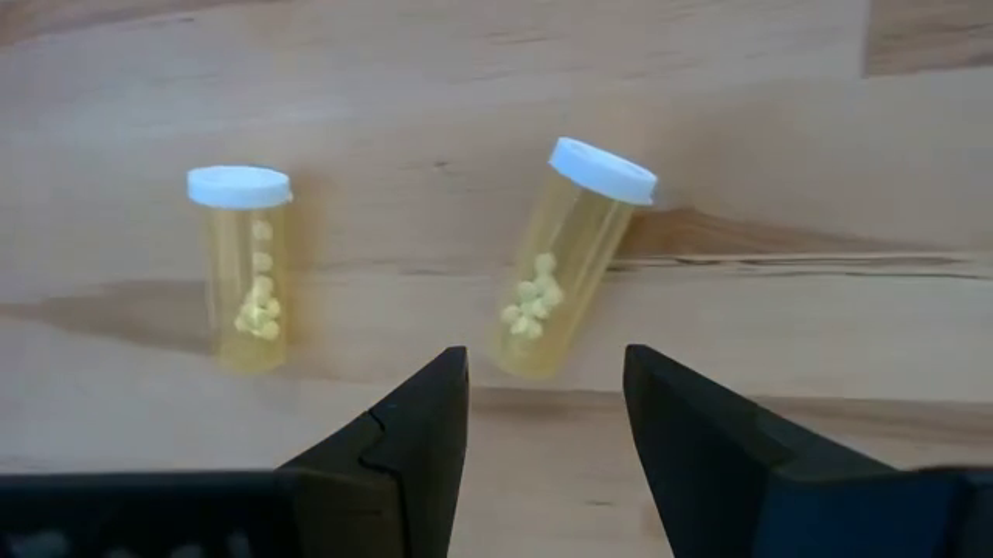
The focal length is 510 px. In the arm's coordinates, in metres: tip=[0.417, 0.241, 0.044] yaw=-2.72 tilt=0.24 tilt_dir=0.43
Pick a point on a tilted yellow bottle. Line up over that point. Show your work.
Tilted yellow bottle: pixel (562, 264)
Where the gripper would land: (578, 290)
Gap right in the picture ≈ -0.005 m
Gap up in the picture ≈ 0.008 m
Picture right, in the arm's axes = (cos(yaw), sin(yaw)) = (cos(-2.72), sin(-2.72)) = (-0.912, -0.409)
Picture up, in the arm's axes = (-sin(yaw), cos(yaw)) = (0.409, -0.912)
Move = gap right × picture right + gap up × picture up = -0.005 × (-0.912, -0.409) + 0.008 × (0.409, -0.912) = (0.008, -0.005) m
New position = tip + move = (0.417, 0.241) + (0.008, -0.005) = (0.425, 0.236) m
Distance to move = √(0.008² + (-0.005)²) = 0.009 m
Lined up to begin with (within 0.02 m)? 0.009 < 0.02, so yes
